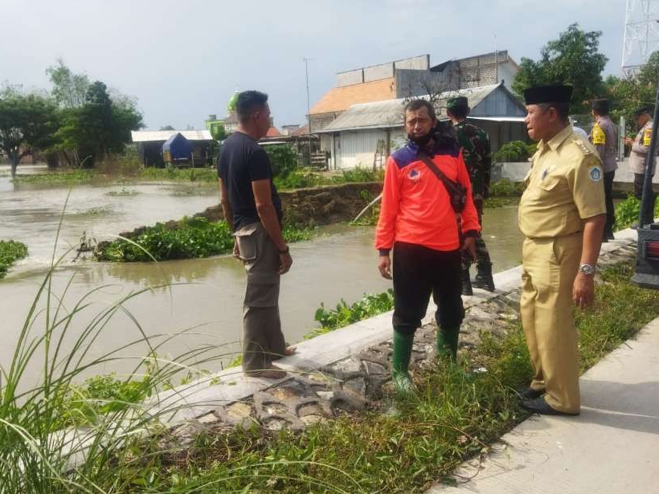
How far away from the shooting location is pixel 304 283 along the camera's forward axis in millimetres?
7973

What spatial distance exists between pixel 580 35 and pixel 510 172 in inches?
597

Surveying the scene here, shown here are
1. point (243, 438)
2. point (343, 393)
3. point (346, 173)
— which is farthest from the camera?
point (346, 173)

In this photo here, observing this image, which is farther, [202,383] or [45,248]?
[45,248]

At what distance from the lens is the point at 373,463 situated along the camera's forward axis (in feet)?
8.68

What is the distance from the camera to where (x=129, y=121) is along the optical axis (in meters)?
47.0

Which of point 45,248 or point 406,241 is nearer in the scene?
point 406,241

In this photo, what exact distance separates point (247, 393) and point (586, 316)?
2.93 meters

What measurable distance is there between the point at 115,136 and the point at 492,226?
122 ft

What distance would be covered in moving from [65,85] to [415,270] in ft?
251

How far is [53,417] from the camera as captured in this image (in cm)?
203

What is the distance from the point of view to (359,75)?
45.1 metres

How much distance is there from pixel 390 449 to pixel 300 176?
60.5 ft

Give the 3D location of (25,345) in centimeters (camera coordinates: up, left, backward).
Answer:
(-91, 279, -531)

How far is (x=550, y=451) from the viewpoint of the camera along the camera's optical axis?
2849 millimetres

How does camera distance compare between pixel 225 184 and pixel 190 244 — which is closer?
pixel 225 184

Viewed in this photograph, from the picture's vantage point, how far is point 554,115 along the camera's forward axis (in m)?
3.02

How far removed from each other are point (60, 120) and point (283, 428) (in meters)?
50.6

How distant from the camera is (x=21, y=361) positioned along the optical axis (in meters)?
1.93

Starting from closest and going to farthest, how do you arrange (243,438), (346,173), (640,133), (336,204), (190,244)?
1. (243,438)
2. (640,133)
3. (190,244)
4. (336,204)
5. (346,173)

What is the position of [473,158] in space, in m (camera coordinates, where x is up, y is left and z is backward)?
(0.83, -1.35, -5.37)

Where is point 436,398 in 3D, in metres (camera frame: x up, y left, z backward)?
(-0.83, -0.59, -3.19)

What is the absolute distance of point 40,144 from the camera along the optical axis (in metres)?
47.8
